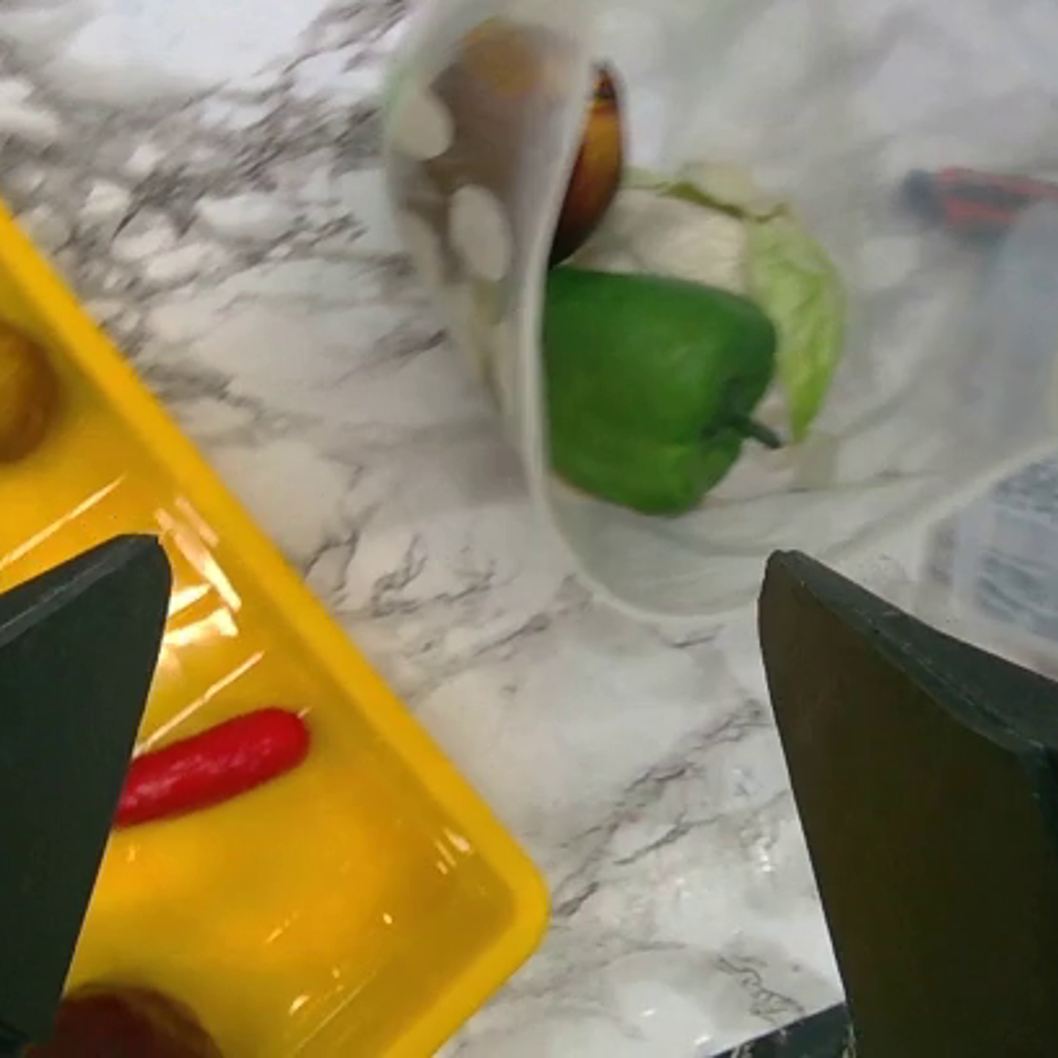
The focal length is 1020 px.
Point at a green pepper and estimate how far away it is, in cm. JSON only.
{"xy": [654, 359], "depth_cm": 28.7}
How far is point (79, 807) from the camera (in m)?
0.119
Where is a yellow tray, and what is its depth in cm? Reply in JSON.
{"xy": [343, 908], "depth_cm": 36.0}
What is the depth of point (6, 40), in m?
0.424
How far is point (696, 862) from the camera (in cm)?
39.3
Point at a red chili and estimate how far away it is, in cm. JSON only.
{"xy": [250, 748], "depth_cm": 34.1}
